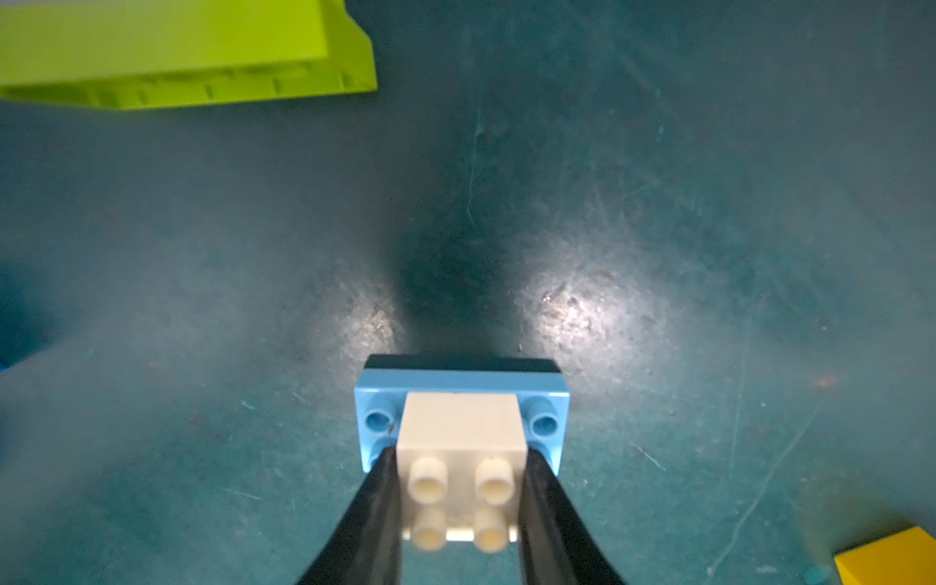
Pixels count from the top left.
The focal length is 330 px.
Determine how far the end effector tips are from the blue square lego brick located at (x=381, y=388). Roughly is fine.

It measures 0.03m.

